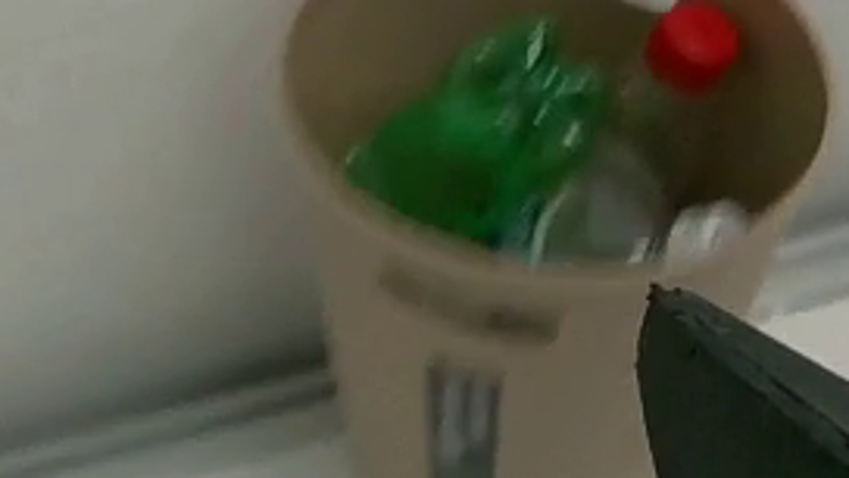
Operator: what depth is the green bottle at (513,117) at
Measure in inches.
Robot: ~16.5 in
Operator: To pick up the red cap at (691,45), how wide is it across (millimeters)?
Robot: ~31 mm
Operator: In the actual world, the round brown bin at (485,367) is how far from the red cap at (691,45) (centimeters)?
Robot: ~14.5 cm
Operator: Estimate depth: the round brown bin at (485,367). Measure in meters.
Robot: ~0.415 m
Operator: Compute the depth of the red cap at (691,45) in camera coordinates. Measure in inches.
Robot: ~17.9 in
